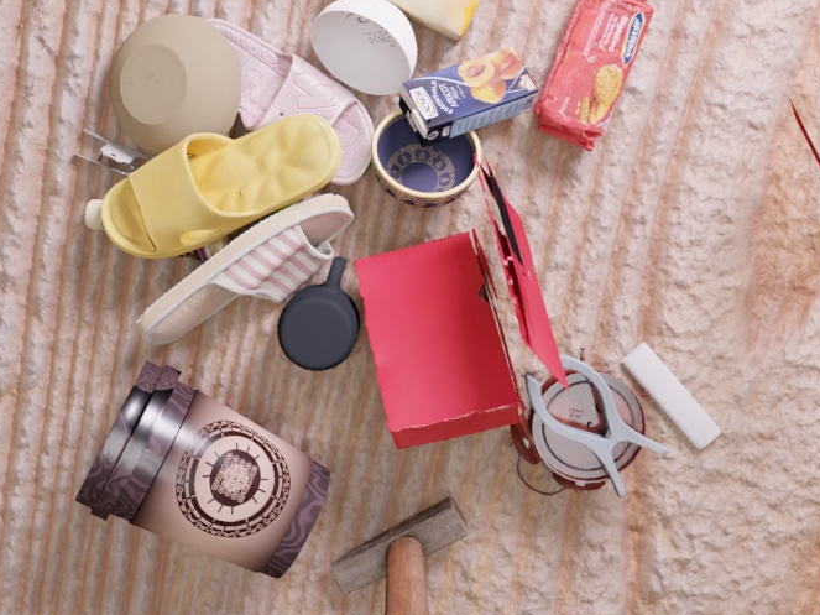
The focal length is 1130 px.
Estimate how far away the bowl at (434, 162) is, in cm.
118.4
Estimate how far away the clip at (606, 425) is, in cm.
115.9
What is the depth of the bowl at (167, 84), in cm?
117.5
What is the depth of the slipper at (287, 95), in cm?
118.9
